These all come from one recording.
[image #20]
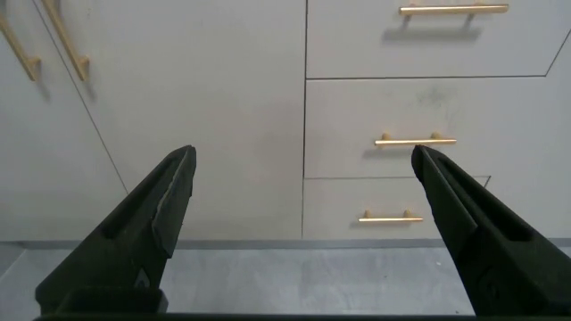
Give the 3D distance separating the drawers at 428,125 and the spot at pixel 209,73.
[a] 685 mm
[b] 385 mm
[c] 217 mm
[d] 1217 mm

[b]

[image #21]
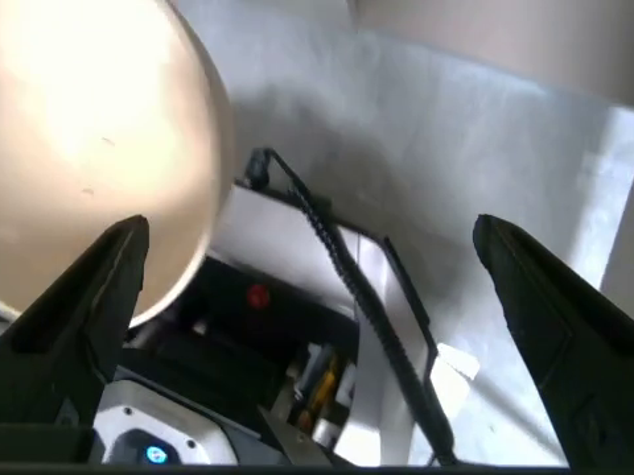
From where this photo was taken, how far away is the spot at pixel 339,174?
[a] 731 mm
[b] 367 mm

[a]

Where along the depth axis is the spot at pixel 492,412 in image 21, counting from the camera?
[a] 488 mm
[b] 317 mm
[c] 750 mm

[c]

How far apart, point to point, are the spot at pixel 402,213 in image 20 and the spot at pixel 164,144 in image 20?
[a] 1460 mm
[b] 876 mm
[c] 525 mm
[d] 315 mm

[c]

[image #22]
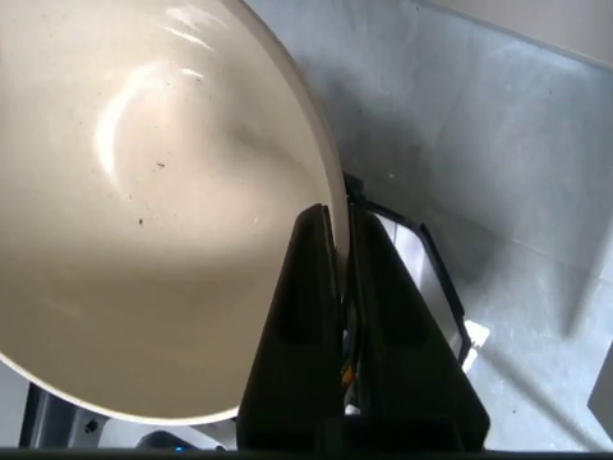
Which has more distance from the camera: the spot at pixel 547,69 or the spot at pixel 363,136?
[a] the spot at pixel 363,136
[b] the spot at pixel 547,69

[a]

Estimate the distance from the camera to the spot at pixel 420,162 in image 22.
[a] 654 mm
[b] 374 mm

[a]

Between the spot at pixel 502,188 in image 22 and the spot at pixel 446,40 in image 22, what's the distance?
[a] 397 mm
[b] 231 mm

[b]

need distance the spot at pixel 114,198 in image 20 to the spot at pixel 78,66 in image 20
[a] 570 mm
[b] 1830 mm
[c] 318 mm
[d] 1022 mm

[c]

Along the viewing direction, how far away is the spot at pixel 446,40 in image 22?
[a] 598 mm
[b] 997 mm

[a]

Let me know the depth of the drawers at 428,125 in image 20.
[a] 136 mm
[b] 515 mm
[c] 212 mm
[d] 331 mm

[b]

